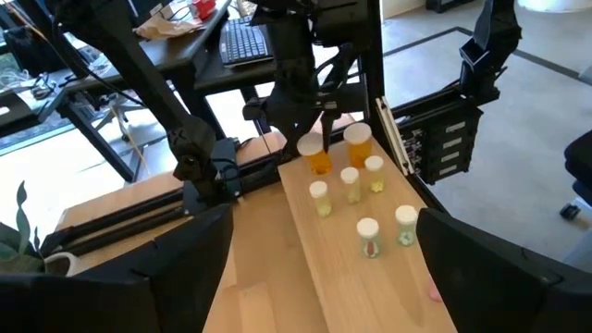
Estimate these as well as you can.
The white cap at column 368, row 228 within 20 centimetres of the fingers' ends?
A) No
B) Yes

A

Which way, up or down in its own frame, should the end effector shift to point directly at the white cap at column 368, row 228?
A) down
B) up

A

